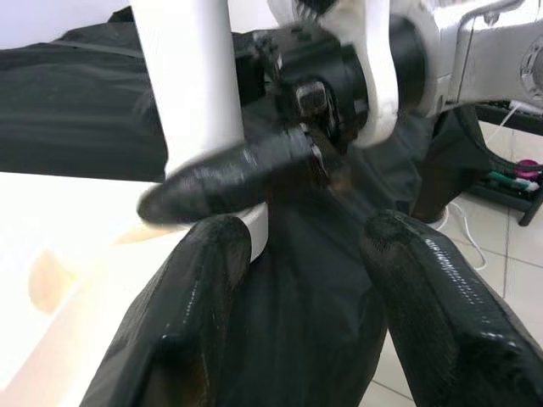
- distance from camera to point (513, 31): 14 centimetres
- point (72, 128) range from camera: 31 centimetres
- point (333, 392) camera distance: 15 centimetres
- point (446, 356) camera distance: 6 centimetres
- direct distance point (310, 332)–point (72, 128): 28 centimetres
